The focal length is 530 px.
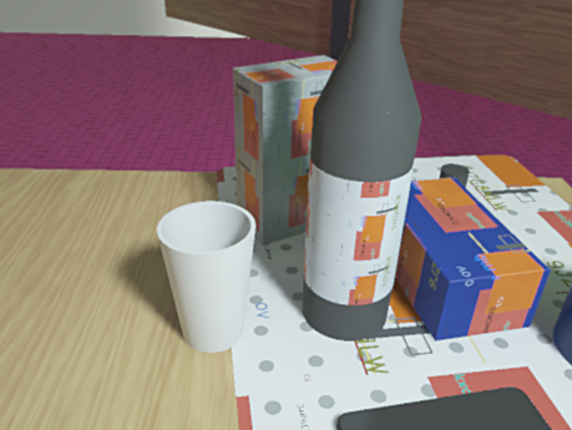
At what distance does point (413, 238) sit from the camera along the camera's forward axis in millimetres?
466

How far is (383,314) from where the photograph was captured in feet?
1.451

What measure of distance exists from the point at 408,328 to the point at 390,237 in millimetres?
105

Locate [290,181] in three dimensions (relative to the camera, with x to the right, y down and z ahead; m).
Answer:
(0.006, -0.034, 0.533)

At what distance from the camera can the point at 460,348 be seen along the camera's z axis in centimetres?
43.7

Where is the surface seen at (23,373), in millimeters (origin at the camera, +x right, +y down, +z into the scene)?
(-201, 121, 404)

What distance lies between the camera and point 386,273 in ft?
1.361

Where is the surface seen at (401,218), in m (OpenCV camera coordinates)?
(0.087, 0.003, 0.398)

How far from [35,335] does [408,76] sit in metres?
0.357

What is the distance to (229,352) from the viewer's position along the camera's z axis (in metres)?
0.428

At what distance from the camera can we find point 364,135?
34.4 cm

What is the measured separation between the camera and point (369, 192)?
1.199ft

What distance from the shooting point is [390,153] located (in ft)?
1.158

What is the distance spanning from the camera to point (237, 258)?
0.377 metres

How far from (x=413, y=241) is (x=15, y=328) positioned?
0.348 m
